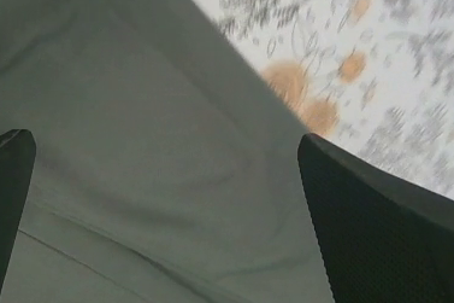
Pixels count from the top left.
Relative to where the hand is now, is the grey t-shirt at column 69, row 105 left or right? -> left
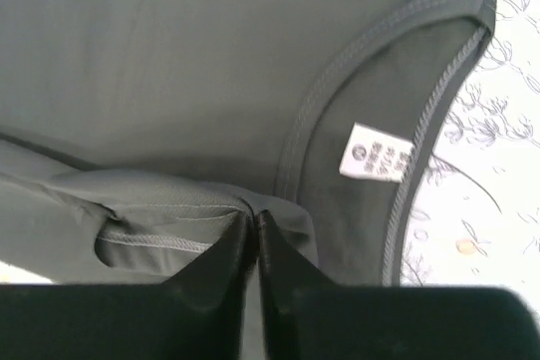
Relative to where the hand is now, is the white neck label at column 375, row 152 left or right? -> right
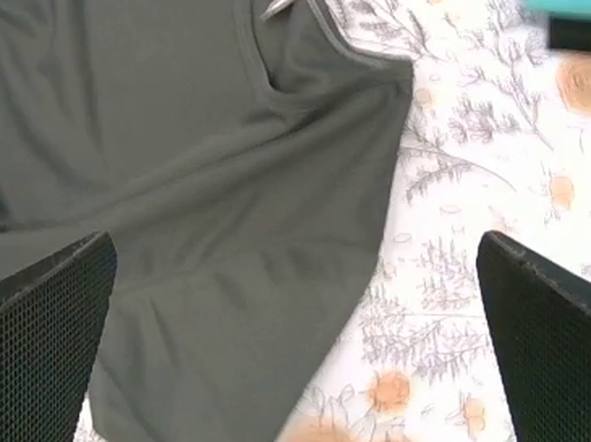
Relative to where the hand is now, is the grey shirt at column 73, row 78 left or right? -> left
